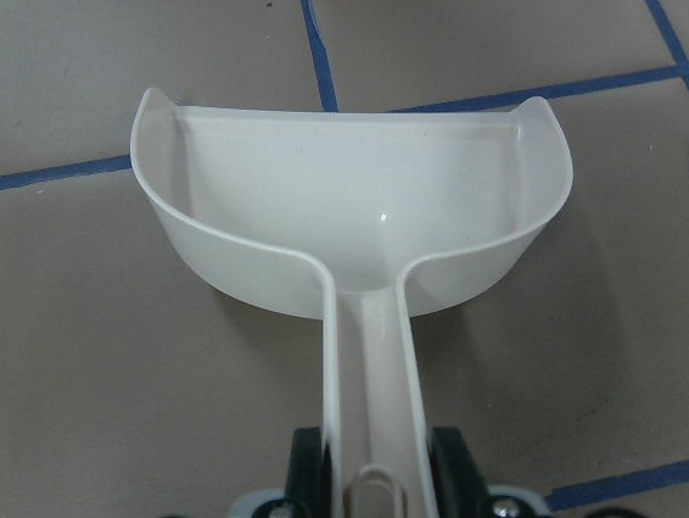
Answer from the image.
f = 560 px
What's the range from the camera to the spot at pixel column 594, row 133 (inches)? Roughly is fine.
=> ~14 in
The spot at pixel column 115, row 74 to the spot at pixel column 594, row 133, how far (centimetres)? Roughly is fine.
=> ~32 cm
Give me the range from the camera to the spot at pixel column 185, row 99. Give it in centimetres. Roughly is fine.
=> ~37 cm
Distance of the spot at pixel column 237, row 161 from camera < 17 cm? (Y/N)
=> N
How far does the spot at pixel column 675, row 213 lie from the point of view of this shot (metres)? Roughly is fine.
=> ~0.35 m
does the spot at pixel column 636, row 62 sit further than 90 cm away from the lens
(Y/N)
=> N
